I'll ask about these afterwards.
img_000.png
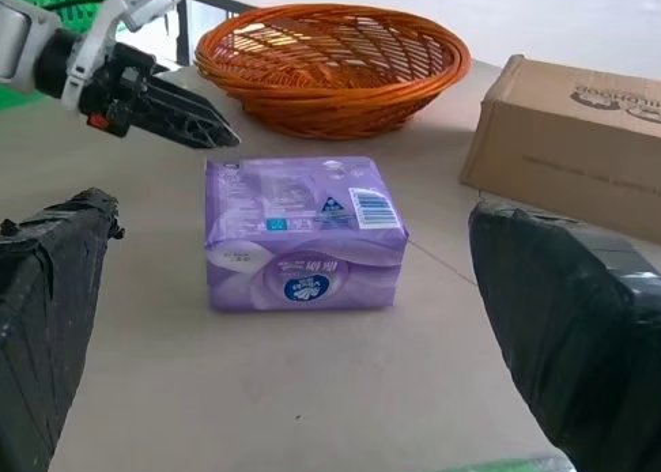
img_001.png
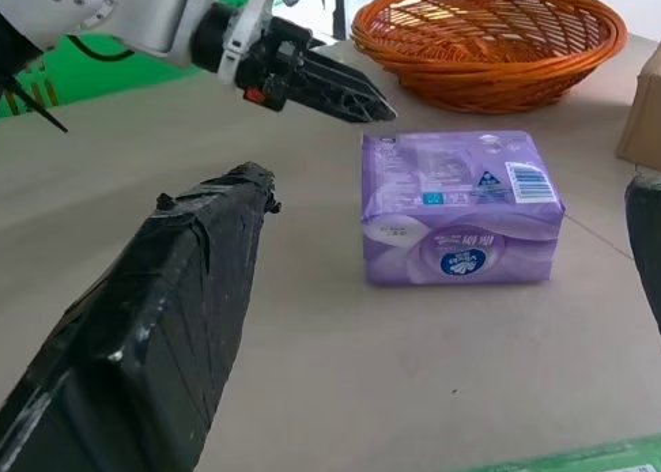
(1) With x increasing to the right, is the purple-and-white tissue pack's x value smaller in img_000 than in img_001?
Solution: Yes
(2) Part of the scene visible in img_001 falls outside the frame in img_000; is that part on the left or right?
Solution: Left
